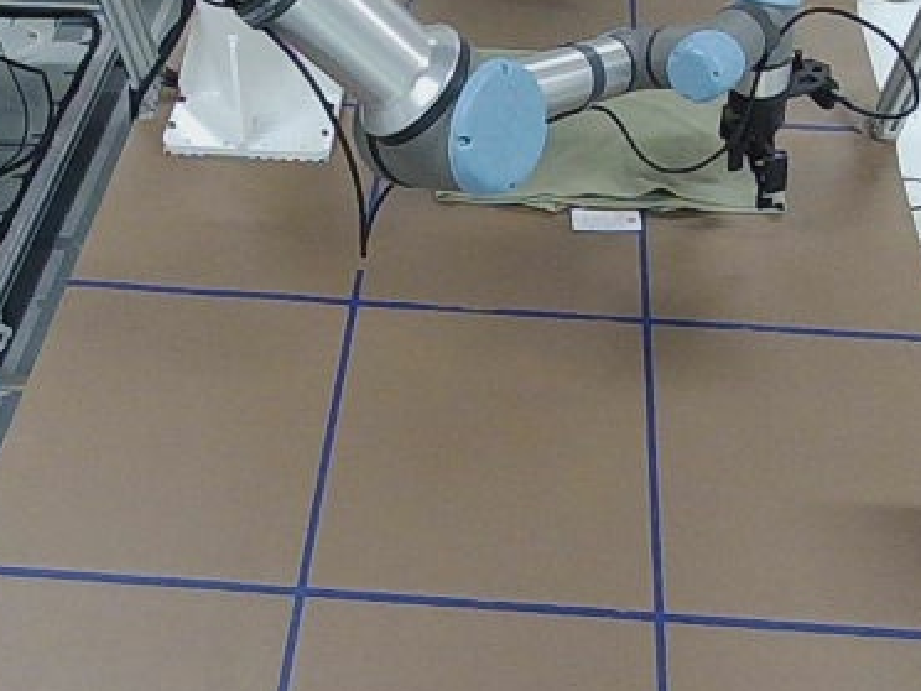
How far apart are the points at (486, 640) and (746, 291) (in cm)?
60.3
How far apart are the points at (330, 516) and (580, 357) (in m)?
0.38
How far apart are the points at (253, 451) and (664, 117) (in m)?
0.83
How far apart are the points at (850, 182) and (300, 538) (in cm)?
96.0
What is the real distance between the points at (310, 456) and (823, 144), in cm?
92.6
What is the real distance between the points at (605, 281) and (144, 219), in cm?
67.4
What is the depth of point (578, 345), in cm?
121.5
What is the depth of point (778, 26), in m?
1.07
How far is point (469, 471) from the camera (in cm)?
110.4
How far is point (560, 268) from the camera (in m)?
1.28
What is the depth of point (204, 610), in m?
1.01
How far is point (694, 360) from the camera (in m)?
1.20
